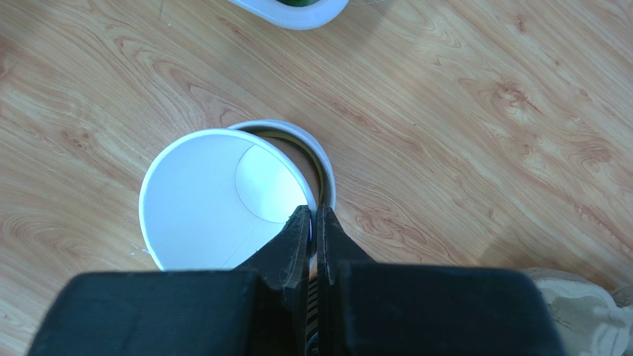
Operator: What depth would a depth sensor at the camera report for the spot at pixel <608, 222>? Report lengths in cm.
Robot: 35.6
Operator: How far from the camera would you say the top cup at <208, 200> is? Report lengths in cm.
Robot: 19.1
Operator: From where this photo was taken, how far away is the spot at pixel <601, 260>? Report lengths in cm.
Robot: 36.1
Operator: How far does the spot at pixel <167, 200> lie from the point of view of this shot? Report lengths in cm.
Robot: 16.4
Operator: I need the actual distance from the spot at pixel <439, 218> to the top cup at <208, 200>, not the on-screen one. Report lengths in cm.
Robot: 24.9
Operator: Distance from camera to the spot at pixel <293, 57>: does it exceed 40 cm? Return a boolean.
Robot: false
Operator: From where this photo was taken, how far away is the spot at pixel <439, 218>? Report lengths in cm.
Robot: 33.9
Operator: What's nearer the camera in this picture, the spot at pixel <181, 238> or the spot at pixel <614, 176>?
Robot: spot at pixel <181, 238>
